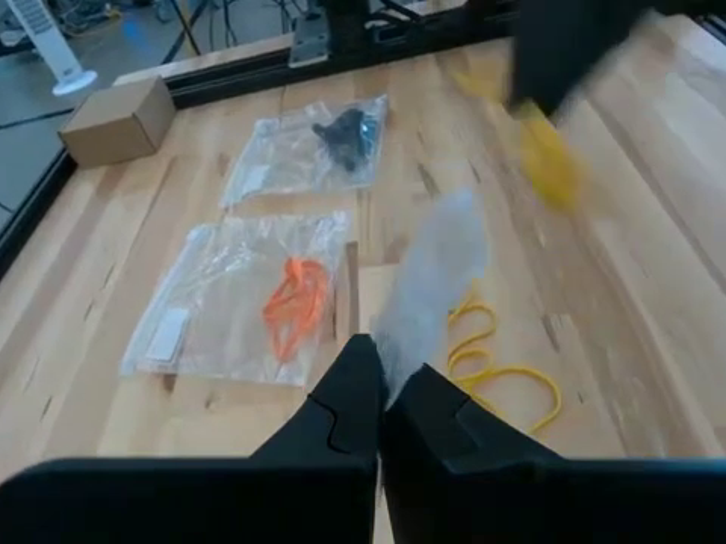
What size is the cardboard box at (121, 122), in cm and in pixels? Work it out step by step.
Real size ≈ 14.0 cm
Edge pixels: (61, 136), (175, 111)
Size in the image = √((175 − 61)² + (136 − 111)²) = 117 px
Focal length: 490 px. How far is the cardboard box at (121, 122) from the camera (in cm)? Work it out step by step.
Distance = focal length × real size ÷ size in the image = 490 × 14.0 ÷ 117 = 58.6 cm
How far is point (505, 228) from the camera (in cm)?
36.9
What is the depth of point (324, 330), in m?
0.34
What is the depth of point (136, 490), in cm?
3.5
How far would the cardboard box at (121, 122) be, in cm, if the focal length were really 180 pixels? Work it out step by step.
Distance = focal length × real size ÷ size in the image = 180 × 14.0 ÷ 117 = 21.5 cm
